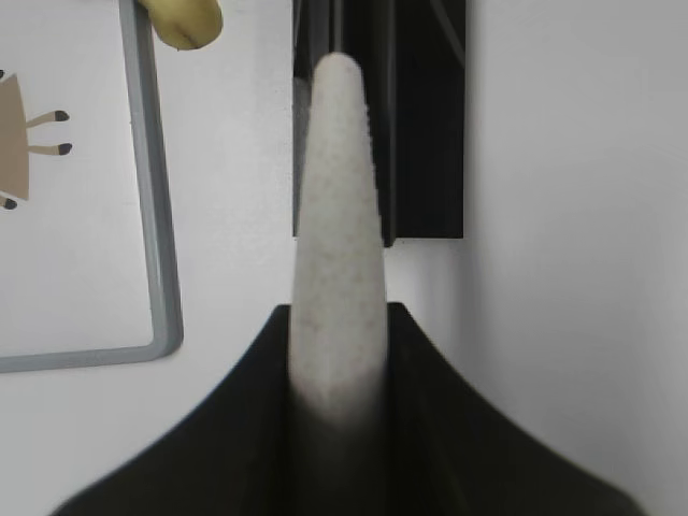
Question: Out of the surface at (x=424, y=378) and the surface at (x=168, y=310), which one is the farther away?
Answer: surface at (x=168, y=310)

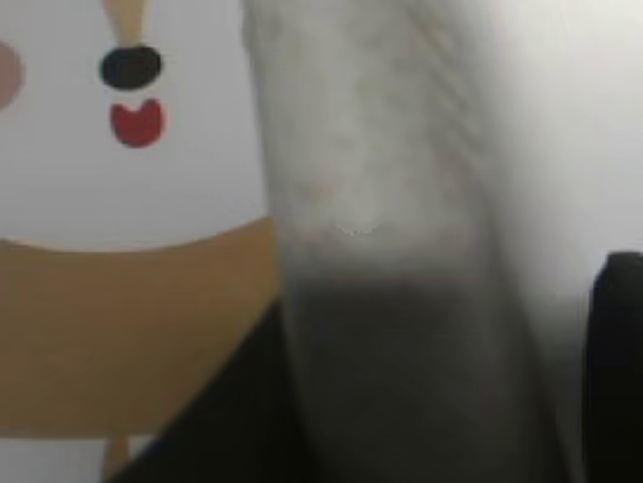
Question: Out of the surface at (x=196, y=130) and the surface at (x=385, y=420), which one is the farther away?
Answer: surface at (x=196, y=130)

